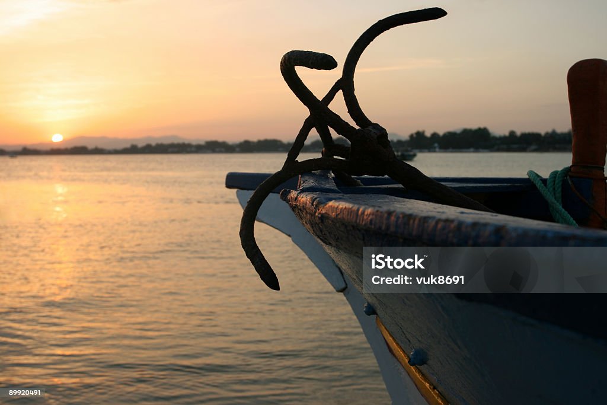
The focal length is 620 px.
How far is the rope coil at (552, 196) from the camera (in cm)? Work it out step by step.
Opposite edges: (565, 166), (574, 226)
Real size ≈ 26.8 cm
Size in the image = sqrt((574 - 565)^2 + (226 - 166)^2) = 61 px
Depth = focal length * real size / size in the image = 620 * 26.8 / 61 = 272.4 cm
